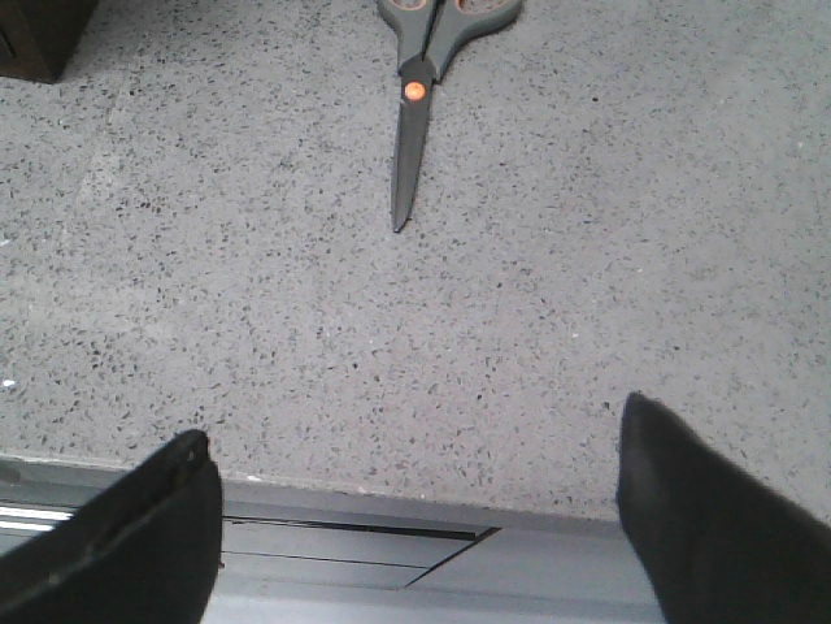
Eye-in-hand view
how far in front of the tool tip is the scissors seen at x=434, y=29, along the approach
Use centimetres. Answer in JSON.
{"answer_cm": 28}
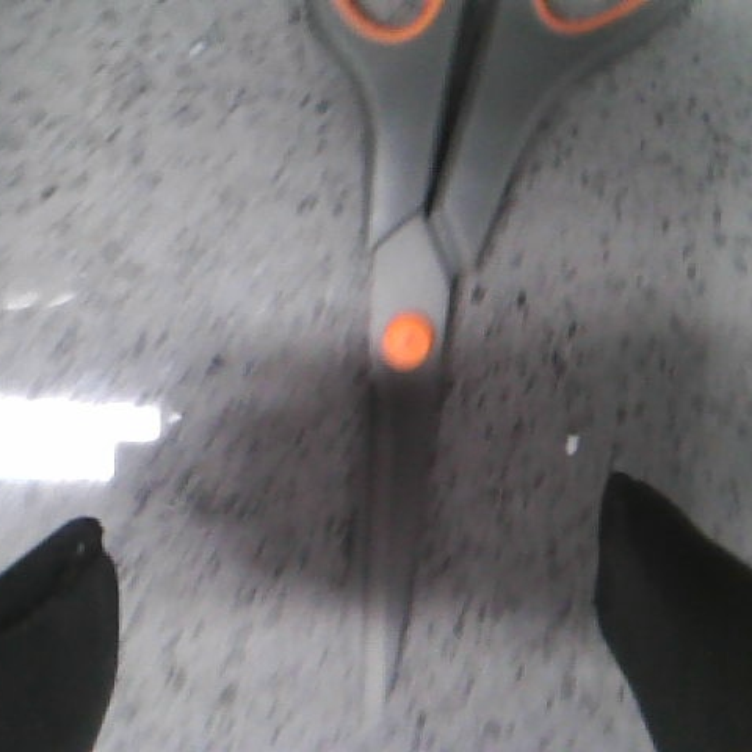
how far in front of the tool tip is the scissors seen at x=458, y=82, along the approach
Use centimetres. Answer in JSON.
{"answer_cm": 6}
